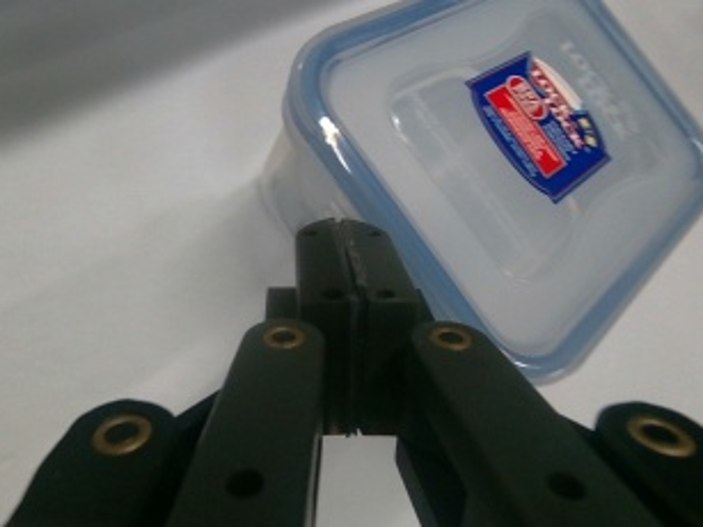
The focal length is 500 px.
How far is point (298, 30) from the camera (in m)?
0.18
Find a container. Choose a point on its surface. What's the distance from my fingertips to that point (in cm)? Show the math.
Where the fingertips would meet: at (326, 253), depth ~ 10.8 cm
Container: at (491, 131), depth ~ 12.1 cm
Forward = object depth - fingertip depth = 12.1 - 10.8 = 1.3 cm
Right of the fingertips ~ 4.1 cm
Down from the fingertips ~ -3.0 cm
Distance = sqrt(forward**2 + right**2 + down**2) = sqrt(1.3**2 + 4.1**2 + (-3.0)**2) = 5.2 cm
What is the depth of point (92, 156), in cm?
13.5
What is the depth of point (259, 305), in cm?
13.8
